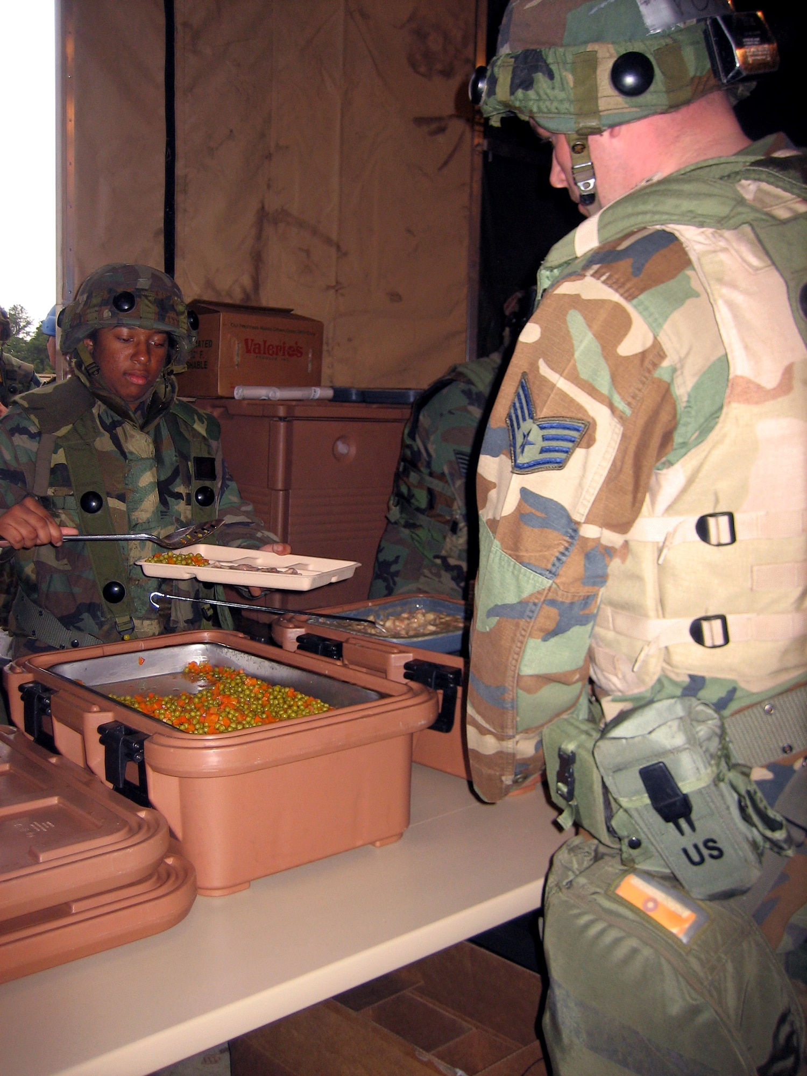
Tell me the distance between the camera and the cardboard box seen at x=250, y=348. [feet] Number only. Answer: 8.2
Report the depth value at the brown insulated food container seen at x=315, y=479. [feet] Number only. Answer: 7.3
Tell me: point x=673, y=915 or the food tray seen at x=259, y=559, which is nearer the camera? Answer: point x=673, y=915
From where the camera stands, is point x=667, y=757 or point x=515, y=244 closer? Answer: point x=667, y=757
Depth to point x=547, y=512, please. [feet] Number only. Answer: 3.9
